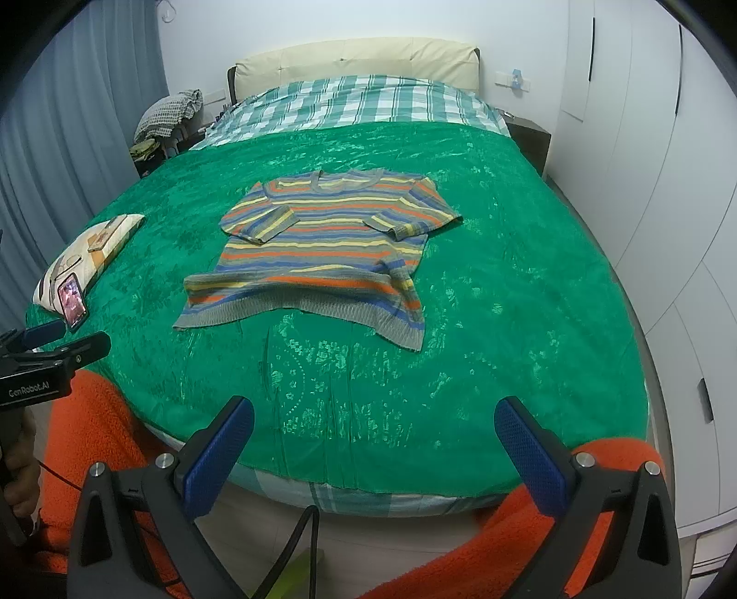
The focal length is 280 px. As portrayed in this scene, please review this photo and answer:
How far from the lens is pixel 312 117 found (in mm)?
1165

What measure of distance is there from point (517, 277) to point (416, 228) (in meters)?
0.180

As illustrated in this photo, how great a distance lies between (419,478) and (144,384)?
0.385 metres

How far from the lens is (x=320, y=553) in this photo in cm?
49.1

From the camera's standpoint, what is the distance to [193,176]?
0.778m

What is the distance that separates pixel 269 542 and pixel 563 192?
2.289 m

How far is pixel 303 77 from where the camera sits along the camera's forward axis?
126.4cm

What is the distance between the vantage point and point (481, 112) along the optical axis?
3.648 feet

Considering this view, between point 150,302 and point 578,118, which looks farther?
point 578,118

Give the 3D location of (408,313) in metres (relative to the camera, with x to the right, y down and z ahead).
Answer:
(0.042, -0.002, 0.336)

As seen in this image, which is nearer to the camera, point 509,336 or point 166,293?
point 509,336

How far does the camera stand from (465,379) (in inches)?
11.74

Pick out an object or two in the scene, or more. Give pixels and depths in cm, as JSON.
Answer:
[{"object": "bed", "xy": [529, 286], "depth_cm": 37.4}]

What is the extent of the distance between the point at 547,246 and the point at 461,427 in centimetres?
36.3

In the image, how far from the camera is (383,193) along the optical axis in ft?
1.758

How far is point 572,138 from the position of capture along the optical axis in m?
1.178

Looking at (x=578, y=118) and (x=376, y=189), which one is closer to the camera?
(x=376, y=189)

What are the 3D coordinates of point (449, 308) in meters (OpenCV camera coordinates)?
(0.097, -0.008, 0.357)
